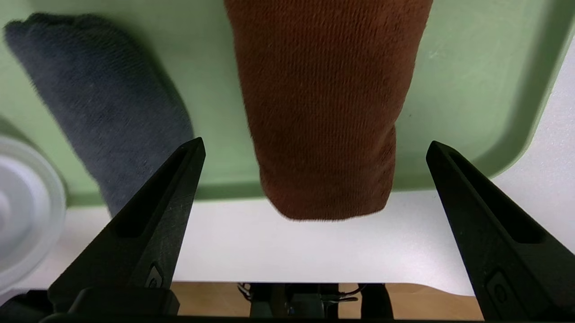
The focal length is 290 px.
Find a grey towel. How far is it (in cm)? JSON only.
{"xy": [108, 94], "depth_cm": 13.8}
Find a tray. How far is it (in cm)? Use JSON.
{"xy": [496, 41], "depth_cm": 14.1}
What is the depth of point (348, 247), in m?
0.25
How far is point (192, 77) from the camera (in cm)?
17.1
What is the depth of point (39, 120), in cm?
20.4
